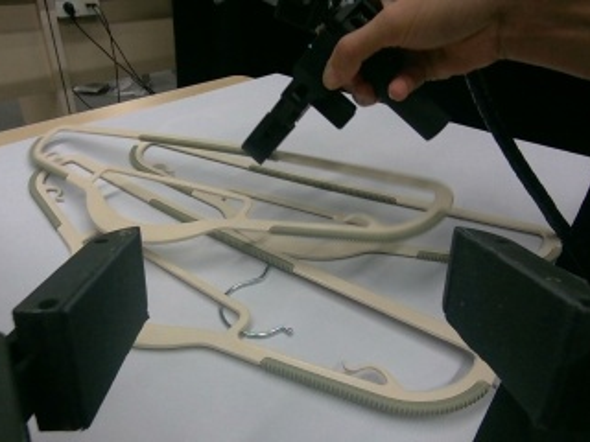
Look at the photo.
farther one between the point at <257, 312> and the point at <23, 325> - The point at <257, 312>
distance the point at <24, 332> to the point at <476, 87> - 28.8 centimeters
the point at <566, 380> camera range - 7.0 centimeters
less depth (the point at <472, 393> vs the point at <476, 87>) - The point at <472, 393>
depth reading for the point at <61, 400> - 6.5 centimeters
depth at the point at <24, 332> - 6.1 centimeters
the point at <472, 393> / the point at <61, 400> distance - 22.2 centimeters
